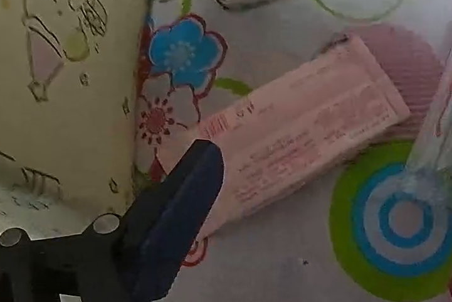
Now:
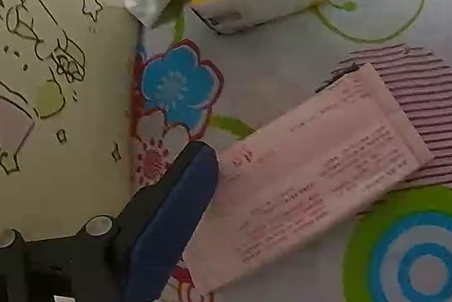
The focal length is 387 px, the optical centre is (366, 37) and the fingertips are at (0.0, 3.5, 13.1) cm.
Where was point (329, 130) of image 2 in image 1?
[323, 88]
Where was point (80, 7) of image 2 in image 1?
out of view
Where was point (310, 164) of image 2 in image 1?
[305, 116]
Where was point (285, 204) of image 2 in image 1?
[281, 149]
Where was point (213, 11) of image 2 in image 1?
out of view
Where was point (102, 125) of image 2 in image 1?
[116, 79]
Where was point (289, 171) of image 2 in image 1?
[286, 122]
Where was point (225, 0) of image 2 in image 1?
out of view
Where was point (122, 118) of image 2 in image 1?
[131, 78]
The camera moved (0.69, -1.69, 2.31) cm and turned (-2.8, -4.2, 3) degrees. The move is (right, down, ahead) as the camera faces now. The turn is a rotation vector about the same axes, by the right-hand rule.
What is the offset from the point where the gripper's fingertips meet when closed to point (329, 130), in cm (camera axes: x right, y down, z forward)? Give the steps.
Same point in image 1: (323, 88)
Lens distortion: small
Corrected for the turn = (323, 88) rotated by (2.8, 4.2, -3) degrees = (354, 70)
Shift in y = 70 − 130 = -60 px
Pixels from centre = 70 − 37 = 33 px
Depth = (focal length × move down − pixels from centre × move ahead) ÷ shift = (387 × (-1.69) − 33 × 2.31) ÷ (-60) = (-654.03 − 76.23) ÷ (-60) = -730.26 ÷ (-60) = 12.2 cm
Right of the camera = (x − centre x) × depth ÷ focal length = (329 − 366) × 12.2 ÷ 387 = -1.2 cm
Down from the camera = (y − centre y) × depth ÷ focal length = (130 − 37) × 12.2 ÷ 387 = 2.9 cm
From the fingertips = (right, down, depth) − fingertips = (-1.2, 2.9, 12.2) − (0.0, 3.5, 13.1) = (-1.2, -0.6, -0.9) cm
Between the fingers? yes
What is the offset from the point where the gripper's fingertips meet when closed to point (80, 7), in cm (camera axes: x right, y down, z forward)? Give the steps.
Same point in image 1: out of view, so can't triangulate
Depth by eye ≈ 11.5 cm
Right of the camera ≈ -10.7 cm
Down from the camera ≈ -1.1 cm
From the fingertips = (right, down, depth) − fingertips = (-10.7, -1.1, 11.5) − (0.0, 3.5, 13.1) = (-10.7, -4.6, -1.6) cm
Between the fingers? no
